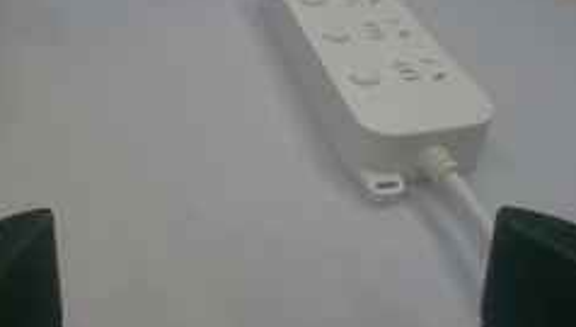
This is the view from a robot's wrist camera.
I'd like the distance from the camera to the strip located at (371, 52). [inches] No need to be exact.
11 inches.
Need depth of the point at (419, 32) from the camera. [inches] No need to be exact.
12 inches.
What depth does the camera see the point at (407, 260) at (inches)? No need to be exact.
9 inches.
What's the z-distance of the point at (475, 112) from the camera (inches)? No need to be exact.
10 inches.
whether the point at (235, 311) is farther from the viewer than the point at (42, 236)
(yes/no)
Yes.
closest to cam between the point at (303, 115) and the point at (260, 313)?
The point at (260, 313).
